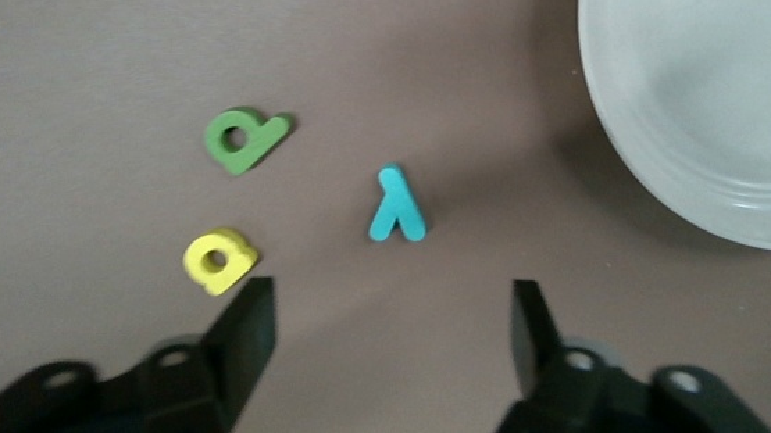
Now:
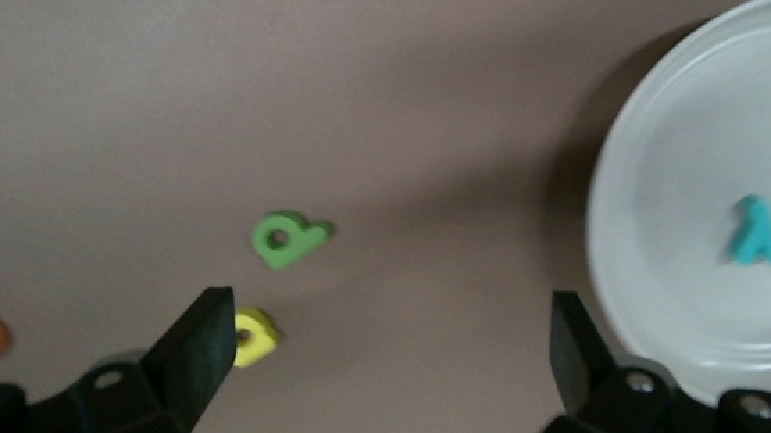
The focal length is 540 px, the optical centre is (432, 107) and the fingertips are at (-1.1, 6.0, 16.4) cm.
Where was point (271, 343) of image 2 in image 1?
[247, 262]
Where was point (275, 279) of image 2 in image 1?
[241, 190]
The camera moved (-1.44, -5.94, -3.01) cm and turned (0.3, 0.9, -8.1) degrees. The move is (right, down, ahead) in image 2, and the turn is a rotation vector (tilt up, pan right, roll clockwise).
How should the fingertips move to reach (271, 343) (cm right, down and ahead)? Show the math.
Same point in image 1: (247, 262)
Lens distortion: small
Without the rotation = (247, 262) rotated by (-0.3, -0.9, 8.1) degrees = (217, 238)
Disparity in y = 238 - 343 = -105 px
Pixels from centre = 238 - 107 = 131 px
Depth = (focal length * move down - pixels from centre * move ahead) / disparity = (540 * (-5.94) - 131 * (-3.01)) / (-105) = (-3207.6 - (-394.31)) / (-105) = -2813.29 / (-105) = 26.8 cm
Right of the camera: about -8.1 cm
Down from the camera: about 11.9 cm
Offset = (right, down, depth) - fingertips = (-8.1, 11.9, 26.8) - (-1.1, 6.0, 16.4) = (-7.0, 5.9, 10.4) cm
Between the fingers? no
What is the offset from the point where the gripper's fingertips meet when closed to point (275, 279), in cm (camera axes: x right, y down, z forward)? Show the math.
Same point in image 1: (241, 190)
Lens distortion: small
Without the rotation = (241, 190) rotated by (-0.3, -0.9, 8.1) degrees = (221, 165)
Disparity in y = 165 - 279 = -114 px
Pixels from centre = 165 - 107 = 58 px
Depth = (focal length * move down - pixels from centre * move ahead) / disparity = (540 * (-5.94) - 58 * (-3.01)) / (-114) = (-3207.6 - (-174.58)) / (-114) = -3033.02 / (-114) = 26.6 cm
Right of the camera = (x - centre x) * depth / focal length = (275 - 432) * 26.6 / 540 = -7.7 cm
Down from the camera = (y - centre y) * depth / focal length = (279 - 107) * 26.6 / 540 = 8.5 cm
Offset = (right, down, depth) - fingertips = (-7.7, 8.5, 26.6) - (-1.1, 6.0, 16.4) = (-6.6, 2.5, 10.2) cm
Between the fingers? no
